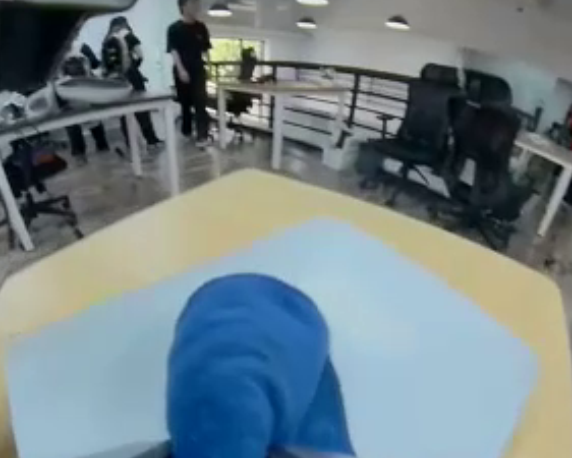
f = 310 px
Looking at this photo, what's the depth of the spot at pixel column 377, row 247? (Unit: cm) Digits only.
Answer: 29.9
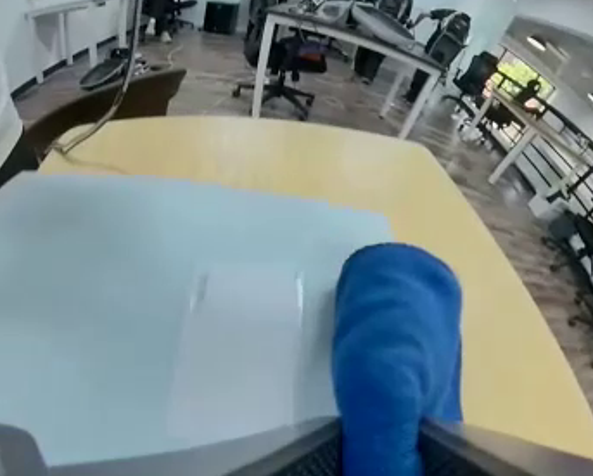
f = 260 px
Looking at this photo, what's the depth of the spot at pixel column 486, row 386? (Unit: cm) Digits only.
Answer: 16.2
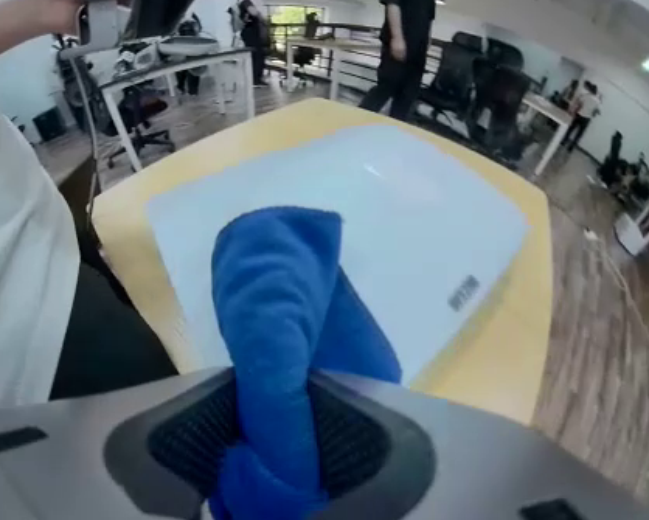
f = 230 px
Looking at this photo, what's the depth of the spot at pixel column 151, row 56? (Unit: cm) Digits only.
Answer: 102.2
